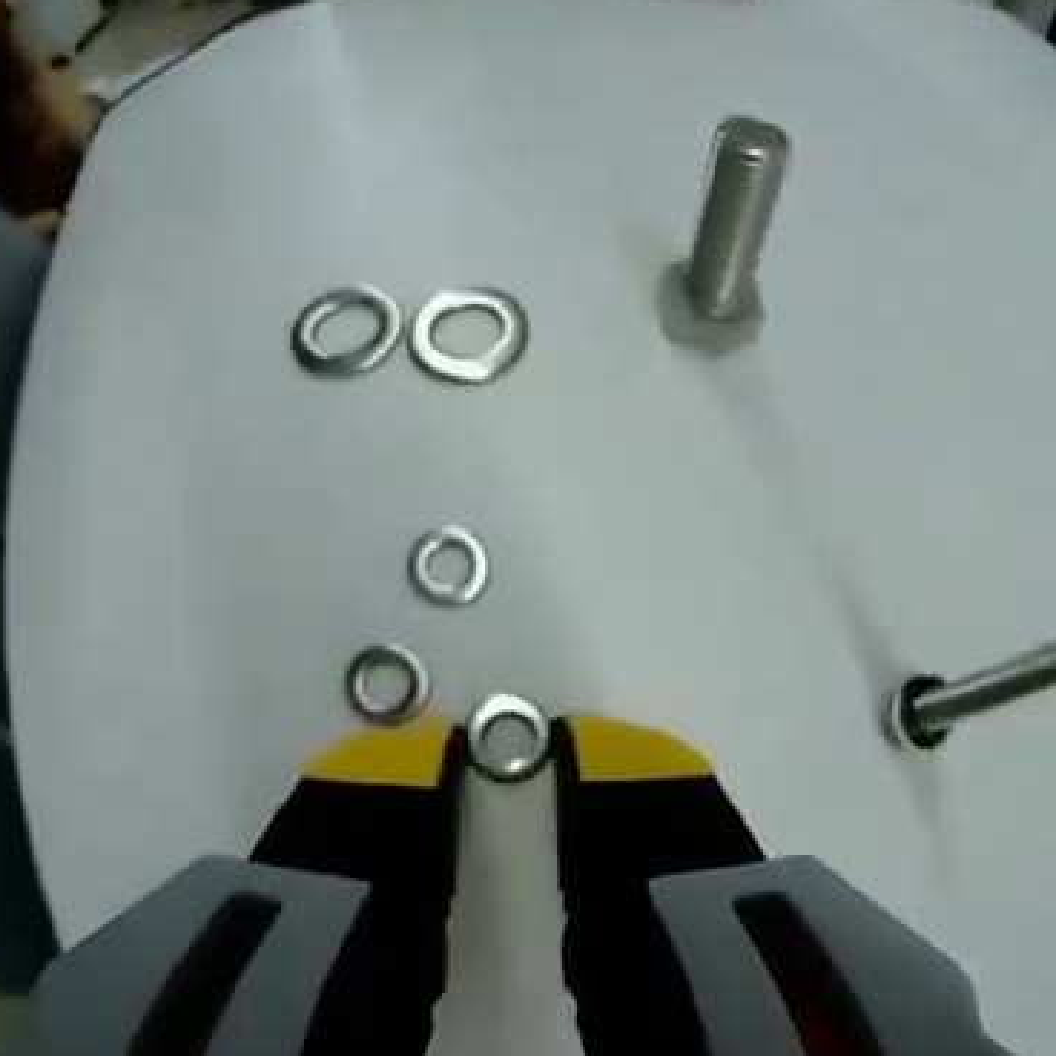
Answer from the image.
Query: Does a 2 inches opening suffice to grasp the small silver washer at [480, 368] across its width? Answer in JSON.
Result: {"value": true}
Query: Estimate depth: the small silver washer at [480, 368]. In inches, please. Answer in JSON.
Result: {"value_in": 6.7}
